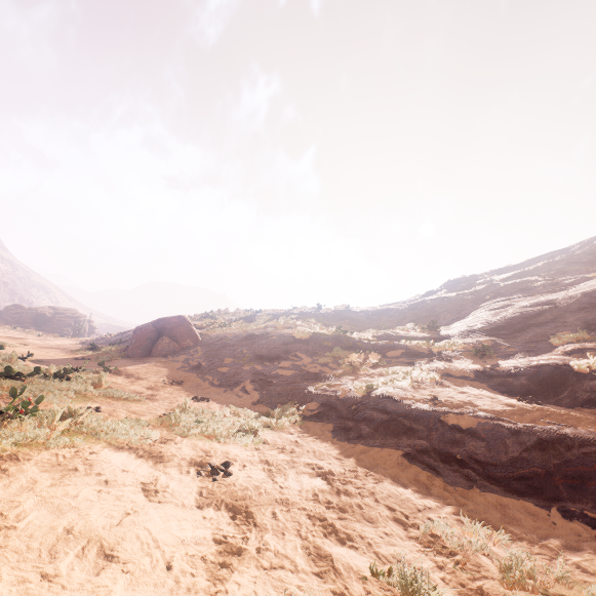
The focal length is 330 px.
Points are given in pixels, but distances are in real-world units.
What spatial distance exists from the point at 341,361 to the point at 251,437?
21.9 ft

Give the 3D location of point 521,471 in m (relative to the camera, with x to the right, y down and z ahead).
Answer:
(3.44, 2.68, 5.09)

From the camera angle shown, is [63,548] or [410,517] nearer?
[63,548]

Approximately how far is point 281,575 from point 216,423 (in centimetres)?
488

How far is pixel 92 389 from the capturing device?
28.8 feet

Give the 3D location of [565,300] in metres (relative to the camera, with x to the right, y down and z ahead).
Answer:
(11.01, 0.12, 13.73)

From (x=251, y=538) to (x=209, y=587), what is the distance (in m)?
0.77

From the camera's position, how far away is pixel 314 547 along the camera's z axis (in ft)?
9.93

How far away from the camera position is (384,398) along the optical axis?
7791 millimetres

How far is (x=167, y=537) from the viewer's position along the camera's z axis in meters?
2.72

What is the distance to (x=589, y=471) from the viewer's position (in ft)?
15.6

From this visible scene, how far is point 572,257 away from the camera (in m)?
25.5

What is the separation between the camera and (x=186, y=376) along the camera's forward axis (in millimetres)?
12958

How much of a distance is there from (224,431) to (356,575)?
166 inches

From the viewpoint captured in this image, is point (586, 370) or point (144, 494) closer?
point (144, 494)

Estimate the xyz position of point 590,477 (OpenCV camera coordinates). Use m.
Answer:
(4.13, 2.55, 4.70)

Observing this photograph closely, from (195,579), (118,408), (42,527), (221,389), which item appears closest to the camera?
(195,579)

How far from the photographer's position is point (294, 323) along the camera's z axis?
20.1 m

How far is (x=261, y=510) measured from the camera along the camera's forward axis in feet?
11.7

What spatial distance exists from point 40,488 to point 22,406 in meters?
2.98

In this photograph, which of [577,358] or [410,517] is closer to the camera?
[410,517]

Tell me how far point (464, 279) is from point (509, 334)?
24193mm

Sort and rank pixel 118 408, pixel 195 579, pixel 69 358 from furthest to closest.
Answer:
pixel 69 358, pixel 118 408, pixel 195 579
